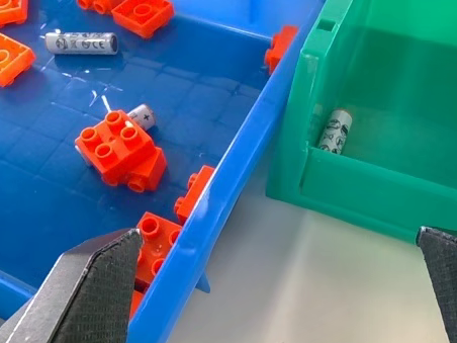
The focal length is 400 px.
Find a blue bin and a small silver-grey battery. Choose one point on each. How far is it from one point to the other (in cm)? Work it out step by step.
Blue bin: pixel (0, 193), depth: about 22.6 cm
Small silver-grey battery: pixel (75, 44), depth: about 27.0 cm
Gap across the image: about 10.8 cm
Depth gap = 27.0 - 22.6 = 4.4 cm
Total distance = sqrt(gap across the image^2 + depth gap^2) = sqrt(10.8^2 + 4.4^2) = 11.7 cm
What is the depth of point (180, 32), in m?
0.287
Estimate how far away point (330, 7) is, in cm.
18.1
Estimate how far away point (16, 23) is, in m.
0.297
